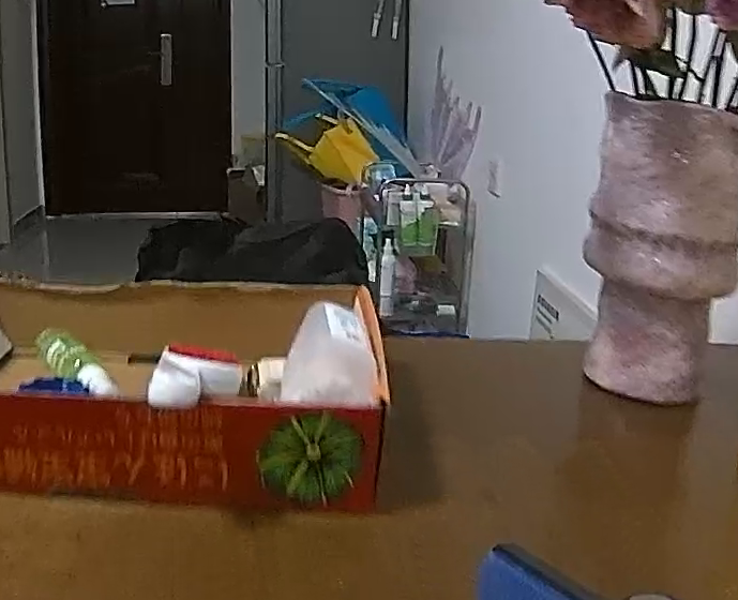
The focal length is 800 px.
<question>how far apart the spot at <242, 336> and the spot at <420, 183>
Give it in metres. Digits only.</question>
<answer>1.547</answer>
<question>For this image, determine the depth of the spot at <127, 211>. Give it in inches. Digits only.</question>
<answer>183.9</answer>
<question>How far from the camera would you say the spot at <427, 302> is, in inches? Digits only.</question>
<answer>86.5</answer>
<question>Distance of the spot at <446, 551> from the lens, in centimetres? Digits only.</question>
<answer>40.9</answer>
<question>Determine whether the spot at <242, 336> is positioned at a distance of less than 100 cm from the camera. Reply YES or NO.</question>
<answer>YES</answer>
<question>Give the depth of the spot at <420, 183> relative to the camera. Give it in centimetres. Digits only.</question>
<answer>212.0</answer>
